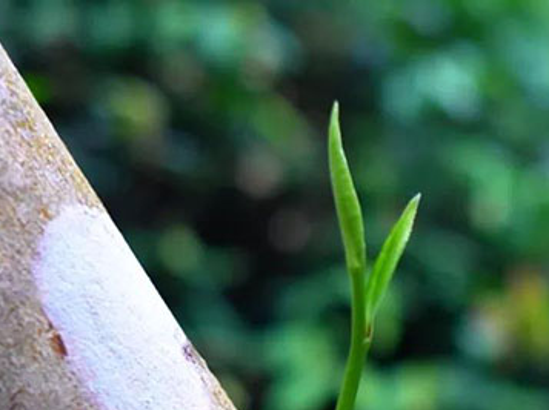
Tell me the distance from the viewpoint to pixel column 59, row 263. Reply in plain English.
Along the camera's viewing axis, pixel column 59, row 263 is 22.2 cm out.
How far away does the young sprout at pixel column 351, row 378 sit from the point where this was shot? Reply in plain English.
The young sprout at pixel column 351, row 378 has a depth from the camera of 21.4 cm.
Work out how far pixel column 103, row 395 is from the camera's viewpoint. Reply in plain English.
The distance between the camera and pixel column 103, row 395 comes out to 22.2 cm.
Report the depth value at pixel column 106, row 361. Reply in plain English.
The distance between the lens and pixel column 106, row 361 is 22.4 cm.
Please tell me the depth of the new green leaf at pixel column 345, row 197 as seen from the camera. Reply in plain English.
Relative to the camera, the new green leaf at pixel column 345, row 197 sits at a depth of 21.7 cm.
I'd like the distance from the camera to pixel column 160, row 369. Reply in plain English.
The picture puts pixel column 160, row 369 at a depth of 23.0 cm.
